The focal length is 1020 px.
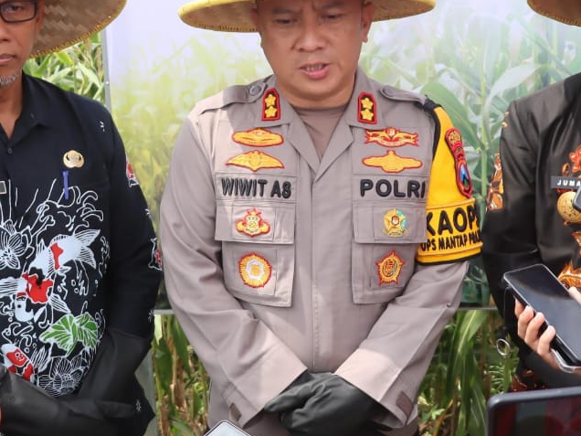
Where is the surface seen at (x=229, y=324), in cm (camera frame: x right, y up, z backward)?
(-14, -25, -243)

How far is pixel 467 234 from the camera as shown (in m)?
2.57

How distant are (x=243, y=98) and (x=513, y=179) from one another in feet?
2.34

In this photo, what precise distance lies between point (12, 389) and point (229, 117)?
80 cm

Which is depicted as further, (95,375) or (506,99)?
(506,99)

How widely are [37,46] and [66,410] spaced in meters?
1.04

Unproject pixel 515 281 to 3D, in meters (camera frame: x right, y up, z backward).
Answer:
(0.53, -0.15, -2.35)

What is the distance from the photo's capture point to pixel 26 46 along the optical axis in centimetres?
246

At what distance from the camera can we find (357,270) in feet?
8.12

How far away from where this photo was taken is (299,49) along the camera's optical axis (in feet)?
7.97

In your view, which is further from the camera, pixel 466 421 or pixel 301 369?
pixel 466 421

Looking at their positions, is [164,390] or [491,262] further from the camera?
[164,390]

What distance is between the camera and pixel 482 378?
3.62 meters

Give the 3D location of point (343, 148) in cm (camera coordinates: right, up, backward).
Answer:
(13, 17, -249)

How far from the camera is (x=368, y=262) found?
2.48 metres

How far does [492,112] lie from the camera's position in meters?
3.17

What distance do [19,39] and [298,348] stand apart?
3.22 feet

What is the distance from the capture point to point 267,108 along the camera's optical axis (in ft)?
8.29

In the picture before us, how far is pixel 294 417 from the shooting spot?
2.35 meters

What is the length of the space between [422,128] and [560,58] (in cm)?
85

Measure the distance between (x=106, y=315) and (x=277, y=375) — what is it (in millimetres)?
521
